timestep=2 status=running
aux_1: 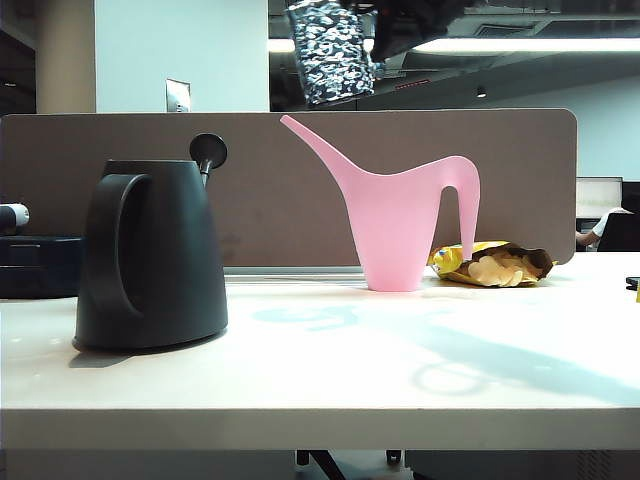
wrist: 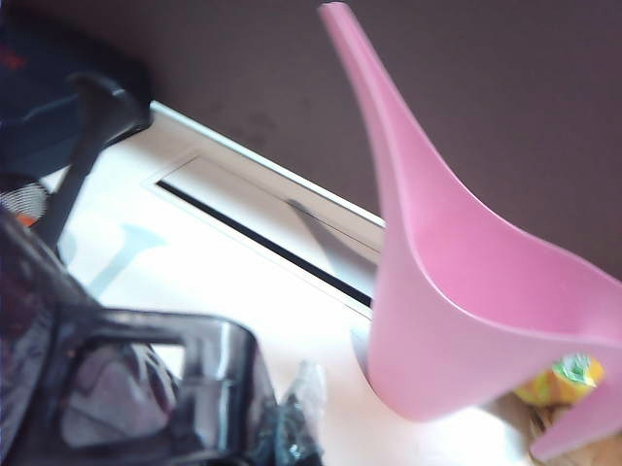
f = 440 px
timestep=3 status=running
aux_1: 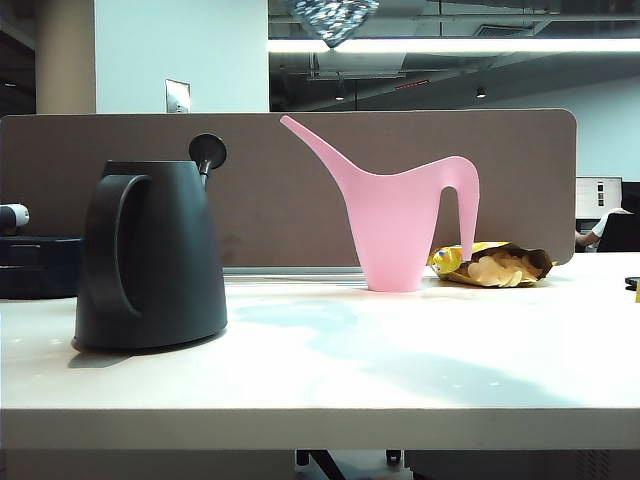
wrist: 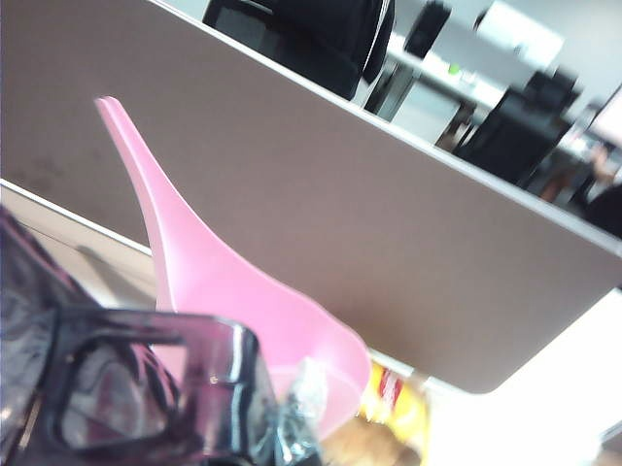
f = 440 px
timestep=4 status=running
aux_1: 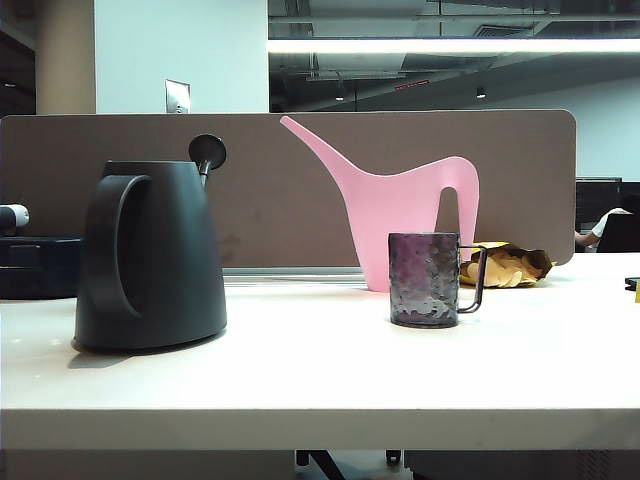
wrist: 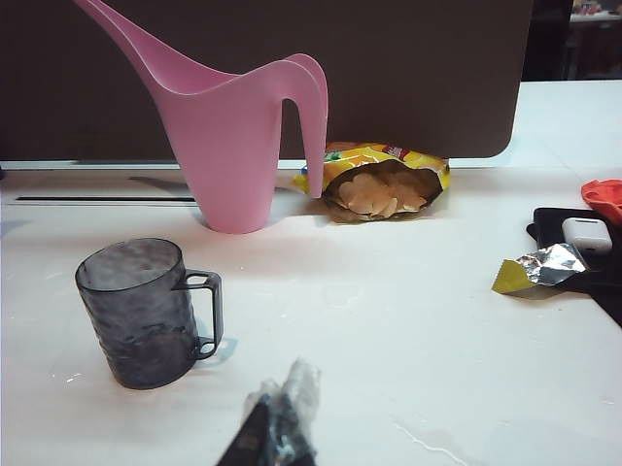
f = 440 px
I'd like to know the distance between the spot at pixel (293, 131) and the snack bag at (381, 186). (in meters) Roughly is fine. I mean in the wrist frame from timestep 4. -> 0.22 m
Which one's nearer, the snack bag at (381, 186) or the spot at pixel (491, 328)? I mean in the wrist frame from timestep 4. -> The spot at pixel (491, 328)
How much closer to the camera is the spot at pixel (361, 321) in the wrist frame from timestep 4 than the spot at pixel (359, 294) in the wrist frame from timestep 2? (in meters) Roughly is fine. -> 0.11 m
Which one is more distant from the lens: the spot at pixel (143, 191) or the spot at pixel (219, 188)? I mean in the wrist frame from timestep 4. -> The spot at pixel (143, 191)
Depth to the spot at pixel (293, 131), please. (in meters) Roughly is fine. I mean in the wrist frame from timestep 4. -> 0.75 m
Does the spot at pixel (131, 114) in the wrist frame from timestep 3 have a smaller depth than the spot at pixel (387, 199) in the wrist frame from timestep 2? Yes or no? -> No
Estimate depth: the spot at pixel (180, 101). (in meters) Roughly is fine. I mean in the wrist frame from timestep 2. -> 0.66 m
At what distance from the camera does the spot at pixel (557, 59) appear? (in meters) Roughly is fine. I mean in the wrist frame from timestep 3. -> 3.78 m
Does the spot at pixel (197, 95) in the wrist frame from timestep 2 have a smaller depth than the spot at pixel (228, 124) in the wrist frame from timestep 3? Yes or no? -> No
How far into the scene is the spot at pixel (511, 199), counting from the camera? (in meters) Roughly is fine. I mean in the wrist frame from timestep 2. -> 0.49 m
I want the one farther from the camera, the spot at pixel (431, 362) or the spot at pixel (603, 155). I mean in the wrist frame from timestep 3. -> The spot at pixel (603, 155)
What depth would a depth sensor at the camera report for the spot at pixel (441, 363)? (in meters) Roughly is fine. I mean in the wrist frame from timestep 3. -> 0.66 m
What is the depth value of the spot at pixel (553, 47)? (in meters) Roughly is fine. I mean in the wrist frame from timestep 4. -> 3.15 m
